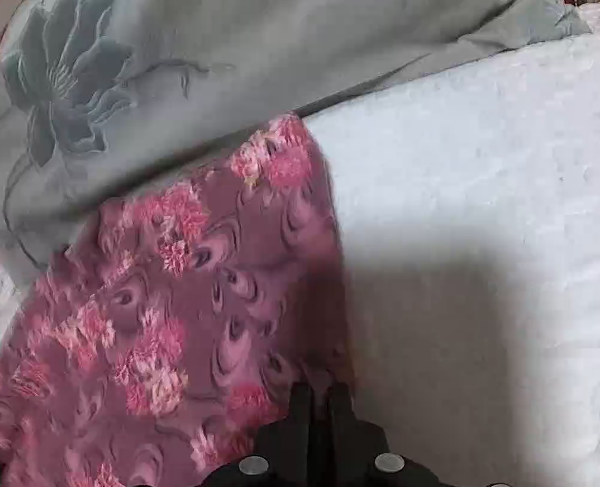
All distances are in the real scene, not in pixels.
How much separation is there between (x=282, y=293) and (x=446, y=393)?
0.248 feet

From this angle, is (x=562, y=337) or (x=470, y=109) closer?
(x=562, y=337)

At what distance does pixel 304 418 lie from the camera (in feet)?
0.309

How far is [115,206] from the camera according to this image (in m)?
0.240

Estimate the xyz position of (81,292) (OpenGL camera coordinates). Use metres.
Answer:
(-0.162, -0.030, -0.236)

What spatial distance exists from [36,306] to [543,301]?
375 millimetres

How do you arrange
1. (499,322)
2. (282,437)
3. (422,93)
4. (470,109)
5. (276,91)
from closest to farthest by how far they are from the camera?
(282,437)
(499,322)
(470,109)
(422,93)
(276,91)

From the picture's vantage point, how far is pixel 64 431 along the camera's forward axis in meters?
0.175

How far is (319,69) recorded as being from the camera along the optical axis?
217 mm

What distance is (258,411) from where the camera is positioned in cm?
12.5

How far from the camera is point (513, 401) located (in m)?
0.089

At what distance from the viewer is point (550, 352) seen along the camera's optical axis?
0.091 metres

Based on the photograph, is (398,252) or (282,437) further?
(398,252)

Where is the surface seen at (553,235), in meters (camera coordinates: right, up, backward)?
(0.093, 0.006, -0.112)

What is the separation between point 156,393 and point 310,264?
9.6 cm

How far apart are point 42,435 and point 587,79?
16.14 inches

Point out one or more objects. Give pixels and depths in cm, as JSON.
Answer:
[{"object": "garment", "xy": [164, 320], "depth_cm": 17.8}, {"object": "white bedspread", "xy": [574, 261], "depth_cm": 10.2}]

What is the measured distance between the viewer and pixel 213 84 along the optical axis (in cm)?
22.4
